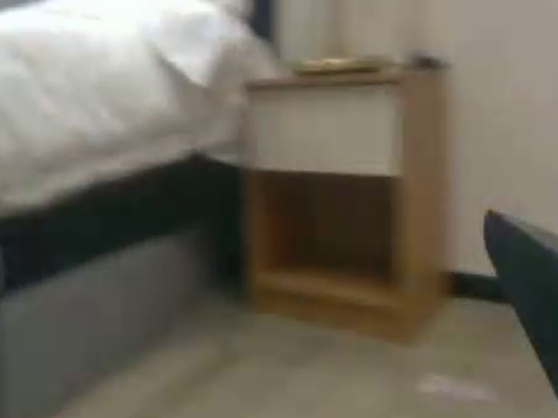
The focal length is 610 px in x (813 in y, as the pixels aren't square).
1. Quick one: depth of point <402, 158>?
~4.3 ft
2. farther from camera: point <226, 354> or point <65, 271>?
Point <226, 354>
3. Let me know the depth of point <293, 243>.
~5.5 ft
